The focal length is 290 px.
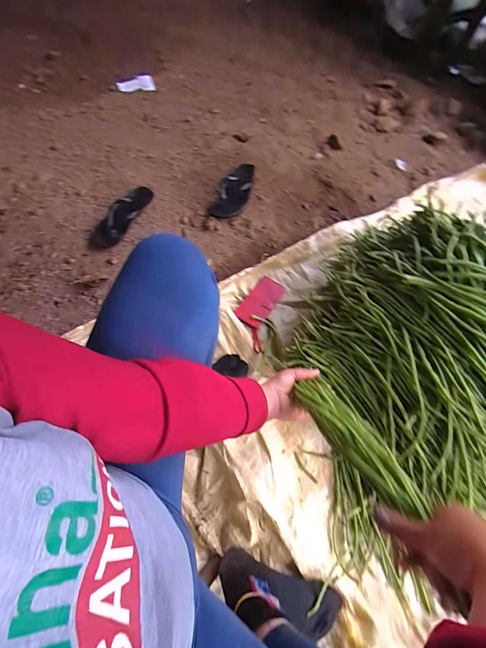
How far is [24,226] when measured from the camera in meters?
0.956

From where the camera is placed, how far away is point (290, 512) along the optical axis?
588 mm

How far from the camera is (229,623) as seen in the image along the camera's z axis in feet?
1.179

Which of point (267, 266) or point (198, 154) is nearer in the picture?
point (267, 266)

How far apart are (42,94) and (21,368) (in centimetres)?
155.8

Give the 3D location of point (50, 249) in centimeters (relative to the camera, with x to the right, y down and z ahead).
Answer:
(-60.7, -23.6, 90.9)

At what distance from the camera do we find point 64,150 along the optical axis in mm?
1085

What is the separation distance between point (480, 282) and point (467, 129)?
1.017m

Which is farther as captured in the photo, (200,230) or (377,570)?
(200,230)

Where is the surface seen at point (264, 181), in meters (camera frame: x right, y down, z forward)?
(0.076, -0.512, 1.031)

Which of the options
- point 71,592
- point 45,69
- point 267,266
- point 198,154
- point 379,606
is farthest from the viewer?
point 45,69

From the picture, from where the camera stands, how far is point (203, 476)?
2.071ft

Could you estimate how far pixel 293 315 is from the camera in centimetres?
82.7

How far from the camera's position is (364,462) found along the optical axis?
36.9 centimetres

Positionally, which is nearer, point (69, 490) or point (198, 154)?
point (69, 490)

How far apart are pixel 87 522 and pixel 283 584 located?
1.682 feet

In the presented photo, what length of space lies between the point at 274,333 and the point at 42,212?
34.99 inches

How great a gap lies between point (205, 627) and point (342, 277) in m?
0.643

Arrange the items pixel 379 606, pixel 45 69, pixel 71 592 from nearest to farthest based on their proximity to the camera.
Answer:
1. pixel 71 592
2. pixel 379 606
3. pixel 45 69

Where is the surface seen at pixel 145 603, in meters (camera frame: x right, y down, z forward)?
(-0.083, 0.239, 0.246)

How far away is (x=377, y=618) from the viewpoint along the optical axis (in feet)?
1.706

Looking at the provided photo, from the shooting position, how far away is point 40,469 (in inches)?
7.37

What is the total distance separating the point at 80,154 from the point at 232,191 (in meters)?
0.623
